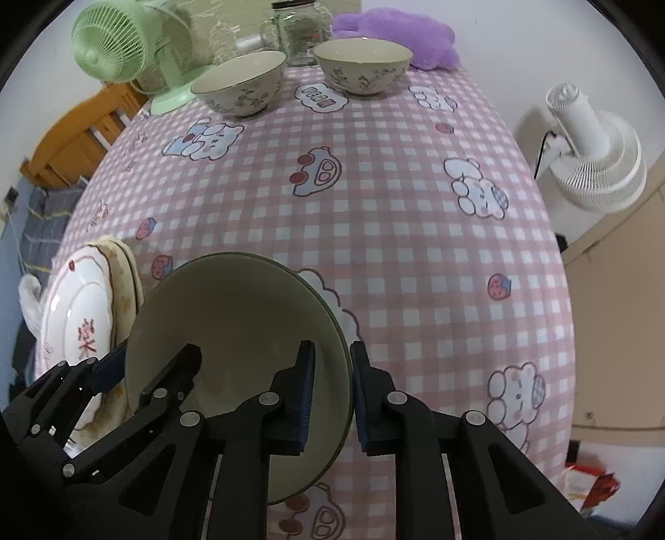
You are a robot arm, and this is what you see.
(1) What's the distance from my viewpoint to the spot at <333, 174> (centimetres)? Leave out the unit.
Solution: 22.5
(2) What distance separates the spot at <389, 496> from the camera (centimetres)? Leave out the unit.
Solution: 13.3
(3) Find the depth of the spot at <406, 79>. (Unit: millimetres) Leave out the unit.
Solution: 291
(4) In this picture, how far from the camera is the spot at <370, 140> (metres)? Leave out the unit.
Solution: 0.239
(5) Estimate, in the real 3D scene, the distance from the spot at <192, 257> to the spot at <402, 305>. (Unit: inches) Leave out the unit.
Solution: 7.2
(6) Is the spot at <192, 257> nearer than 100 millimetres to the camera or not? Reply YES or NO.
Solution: NO.
